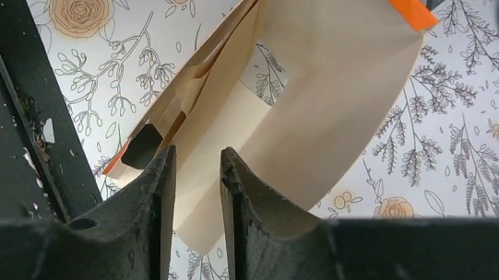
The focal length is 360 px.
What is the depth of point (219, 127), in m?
0.23
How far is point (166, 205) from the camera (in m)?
0.12
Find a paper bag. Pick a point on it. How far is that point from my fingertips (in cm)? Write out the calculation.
Where the fingertips would meet: at (197, 156), depth ≈ 14.9 cm
Paper bag: at (339, 22), depth ≈ 12.7 cm
Forward = object depth − fingertip depth = 12.7 − 14.9 = -2.2 cm
Right of the fingertips ≈ 5.1 cm
Down from the fingertips ≈ -5.0 cm
Total distance = √(forward² + right² + down²) = √((-2.2)² + 5.1² + (-5.0)²) = 7.5 cm
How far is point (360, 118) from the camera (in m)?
0.13
